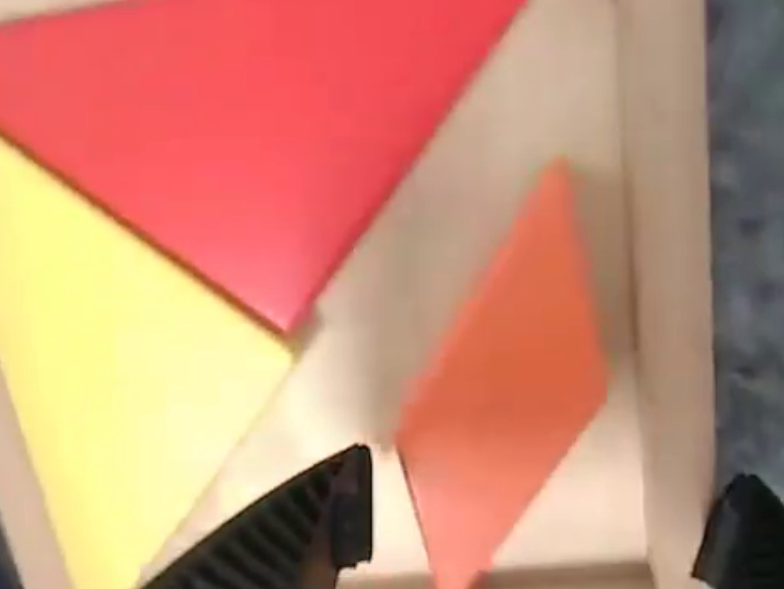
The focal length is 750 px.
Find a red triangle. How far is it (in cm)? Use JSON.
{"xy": [259, 134], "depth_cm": 11.3}
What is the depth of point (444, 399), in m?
0.123
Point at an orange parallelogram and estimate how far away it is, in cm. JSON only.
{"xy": [506, 391], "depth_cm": 12.1}
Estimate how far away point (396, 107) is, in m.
0.109
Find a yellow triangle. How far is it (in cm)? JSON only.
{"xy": [90, 332], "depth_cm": 12.5}
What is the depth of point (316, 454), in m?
0.132
